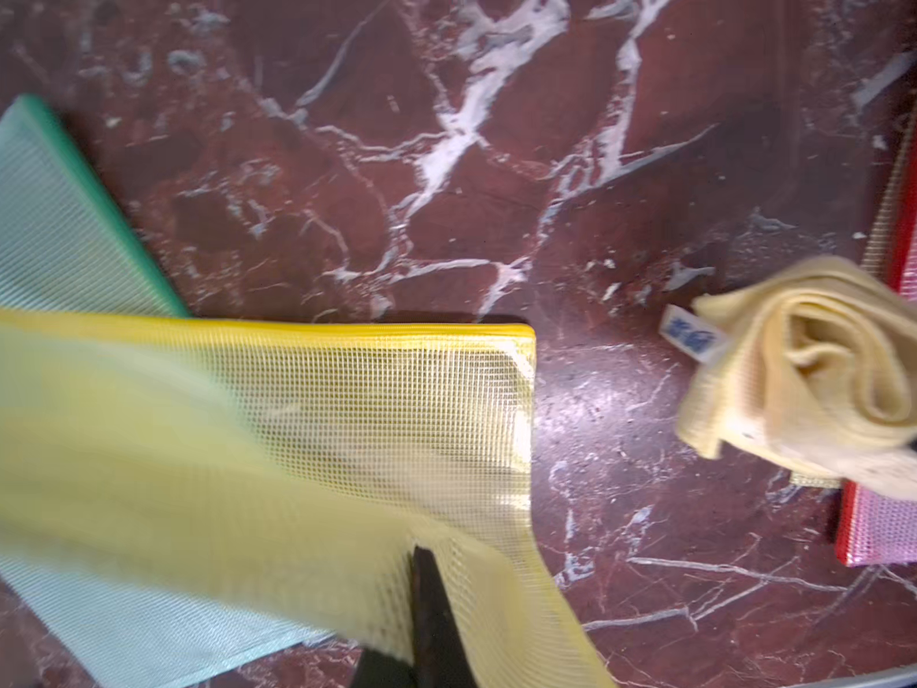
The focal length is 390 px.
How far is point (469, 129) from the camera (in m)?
0.190
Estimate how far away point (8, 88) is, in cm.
19.5
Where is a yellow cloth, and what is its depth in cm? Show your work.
Position in the image: (836, 374)
Edges: (817, 476), (845, 260)
Size in pixels = √((845 − 817)² + (476 − 260)²) = 218 px
Real size ≈ 7.3 cm
Distance from the camera = focal length × real size / size in pixels = 390 × 7.3 / 218 = 13.1 cm
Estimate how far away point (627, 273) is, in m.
0.205
